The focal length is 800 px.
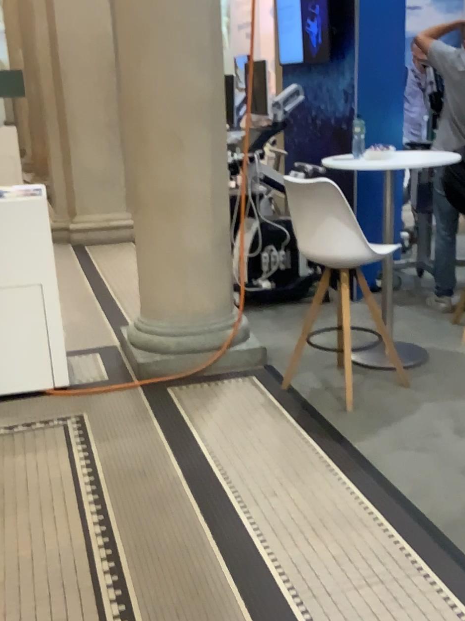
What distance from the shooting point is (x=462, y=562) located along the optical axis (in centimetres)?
250

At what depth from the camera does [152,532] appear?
2.78 m

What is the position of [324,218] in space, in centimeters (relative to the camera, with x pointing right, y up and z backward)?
(41, 41, -361)

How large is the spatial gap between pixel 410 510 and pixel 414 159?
6.18 feet

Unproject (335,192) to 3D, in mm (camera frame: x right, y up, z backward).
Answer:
(466, 530, -3633)

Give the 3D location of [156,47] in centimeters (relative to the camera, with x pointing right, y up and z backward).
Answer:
(-37, 128, -394)

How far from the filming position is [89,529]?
2812mm

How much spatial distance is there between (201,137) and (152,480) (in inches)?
73.4

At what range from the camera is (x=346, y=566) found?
252cm

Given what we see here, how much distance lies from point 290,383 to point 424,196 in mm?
1378

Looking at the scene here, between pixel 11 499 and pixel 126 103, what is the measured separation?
2028 mm

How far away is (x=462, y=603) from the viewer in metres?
2.30

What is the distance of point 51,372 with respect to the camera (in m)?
4.12

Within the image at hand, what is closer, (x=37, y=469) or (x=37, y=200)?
(x=37, y=469)

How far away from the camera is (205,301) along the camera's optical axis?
14.3 ft

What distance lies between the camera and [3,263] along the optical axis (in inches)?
155

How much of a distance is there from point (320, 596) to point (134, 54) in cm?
273

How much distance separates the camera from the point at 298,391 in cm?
403

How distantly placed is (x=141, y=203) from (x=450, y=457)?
2.01m
